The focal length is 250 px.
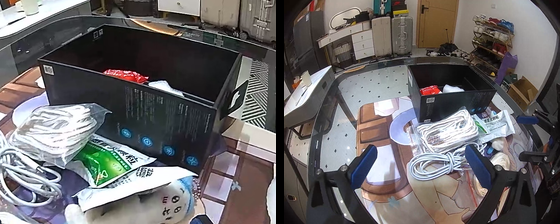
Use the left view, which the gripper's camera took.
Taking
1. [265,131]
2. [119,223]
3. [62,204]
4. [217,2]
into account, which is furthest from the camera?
[217,2]

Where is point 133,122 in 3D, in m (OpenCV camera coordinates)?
(-0.004, 0.009, 0.211)

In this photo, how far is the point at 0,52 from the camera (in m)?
0.47

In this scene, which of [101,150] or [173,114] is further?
[101,150]

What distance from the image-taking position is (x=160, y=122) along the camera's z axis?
0.20m

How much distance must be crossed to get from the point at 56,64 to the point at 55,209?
13.1 cm

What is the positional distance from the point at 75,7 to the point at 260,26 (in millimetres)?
1259

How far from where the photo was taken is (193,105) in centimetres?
17.2

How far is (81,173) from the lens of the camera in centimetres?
20.0

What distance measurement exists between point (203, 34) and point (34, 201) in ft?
1.53

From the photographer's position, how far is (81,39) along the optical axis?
0.909 ft

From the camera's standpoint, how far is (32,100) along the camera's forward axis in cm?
30.2

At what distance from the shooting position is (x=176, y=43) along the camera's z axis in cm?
27.3

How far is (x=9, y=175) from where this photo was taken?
177 mm

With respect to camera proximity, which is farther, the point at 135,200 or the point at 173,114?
the point at 173,114

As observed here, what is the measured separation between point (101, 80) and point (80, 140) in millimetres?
54

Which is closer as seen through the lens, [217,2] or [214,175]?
[214,175]

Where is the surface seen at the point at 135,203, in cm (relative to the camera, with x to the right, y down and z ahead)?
(-0.1, 5.9, 15.3)

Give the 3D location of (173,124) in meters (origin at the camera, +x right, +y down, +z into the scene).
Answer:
(0.028, 0.009, 0.191)

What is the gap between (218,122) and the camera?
18.9cm

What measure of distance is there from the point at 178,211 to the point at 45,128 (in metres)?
0.13

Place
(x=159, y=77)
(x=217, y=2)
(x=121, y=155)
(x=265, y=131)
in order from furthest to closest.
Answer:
1. (x=217, y=2)
2. (x=159, y=77)
3. (x=265, y=131)
4. (x=121, y=155)
